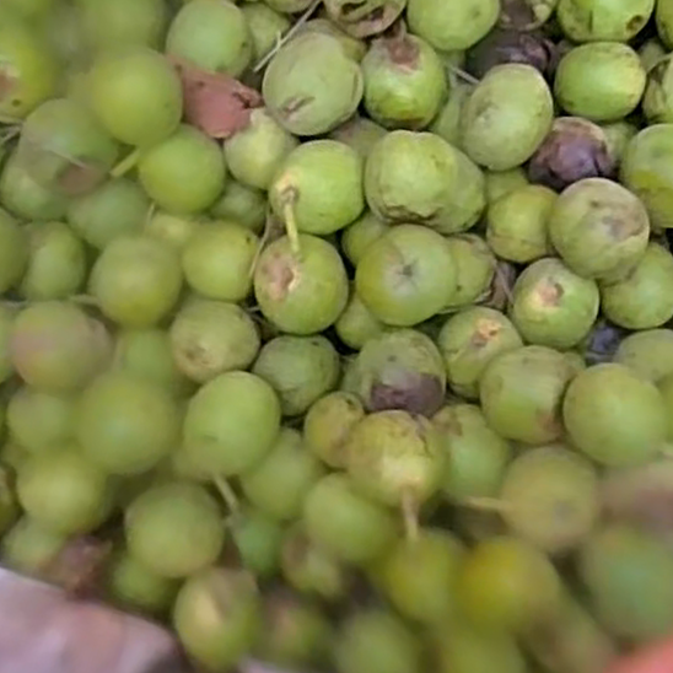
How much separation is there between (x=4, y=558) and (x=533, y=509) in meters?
0.256

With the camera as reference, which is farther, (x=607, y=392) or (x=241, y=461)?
(x=241, y=461)

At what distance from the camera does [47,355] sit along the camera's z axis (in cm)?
44.2

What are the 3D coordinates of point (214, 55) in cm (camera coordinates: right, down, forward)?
(-6.3, -14.4, 46.6)

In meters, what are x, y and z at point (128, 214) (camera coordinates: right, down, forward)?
(-0.110, -0.065, 0.485)

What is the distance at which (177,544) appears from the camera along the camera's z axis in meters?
0.427

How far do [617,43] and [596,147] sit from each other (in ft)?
0.197

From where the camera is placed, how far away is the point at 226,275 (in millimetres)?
454

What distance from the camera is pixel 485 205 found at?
47.2cm

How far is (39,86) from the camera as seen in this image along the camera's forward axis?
0.463 metres

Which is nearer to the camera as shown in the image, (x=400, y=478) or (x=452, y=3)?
(x=400, y=478)

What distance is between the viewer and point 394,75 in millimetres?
458

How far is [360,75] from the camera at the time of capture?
452 mm

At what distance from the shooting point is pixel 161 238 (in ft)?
1.517

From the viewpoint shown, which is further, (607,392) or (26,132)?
(26,132)

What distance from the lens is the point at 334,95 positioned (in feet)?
1.435

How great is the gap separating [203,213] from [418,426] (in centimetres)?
17.0

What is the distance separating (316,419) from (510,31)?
23.9cm

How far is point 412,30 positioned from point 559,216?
13.0cm

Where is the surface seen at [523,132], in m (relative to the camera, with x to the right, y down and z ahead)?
(0.093, -0.101, 0.447)
